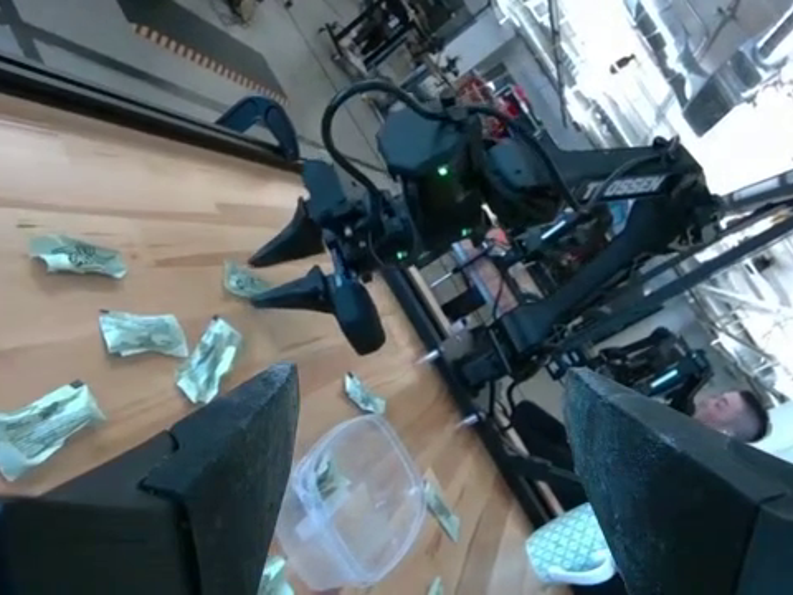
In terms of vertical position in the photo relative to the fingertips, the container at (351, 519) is further down.
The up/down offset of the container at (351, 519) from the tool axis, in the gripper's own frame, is 23.0 cm down.
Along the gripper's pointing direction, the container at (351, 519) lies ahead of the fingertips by 21.9 cm.
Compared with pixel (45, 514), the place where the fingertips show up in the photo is higher.
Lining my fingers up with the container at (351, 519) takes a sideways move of 4.0 cm left.
